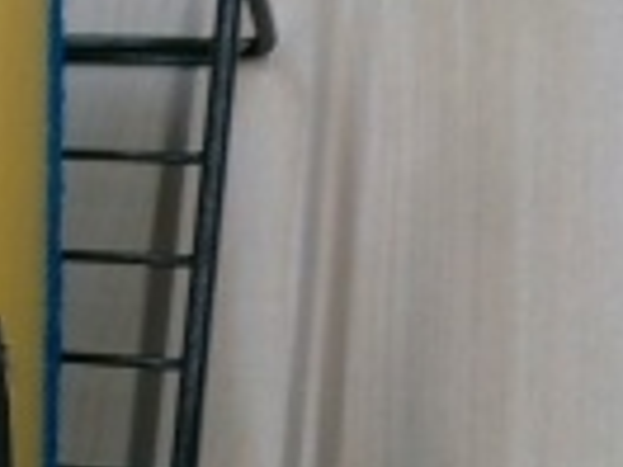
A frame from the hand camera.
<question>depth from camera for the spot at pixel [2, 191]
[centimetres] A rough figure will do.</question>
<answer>The camera is 15 centimetres from the spot at pixel [2, 191].</answer>
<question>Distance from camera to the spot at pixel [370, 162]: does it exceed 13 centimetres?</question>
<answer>yep</answer>
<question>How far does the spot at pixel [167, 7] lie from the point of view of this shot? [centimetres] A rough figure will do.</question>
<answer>Close to 22 centimetres.</answer>
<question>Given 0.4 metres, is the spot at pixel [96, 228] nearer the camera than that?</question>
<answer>yep</answer>
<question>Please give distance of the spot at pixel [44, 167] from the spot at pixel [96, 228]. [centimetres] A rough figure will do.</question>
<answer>About 5 centimetres, straight-line.</answer>
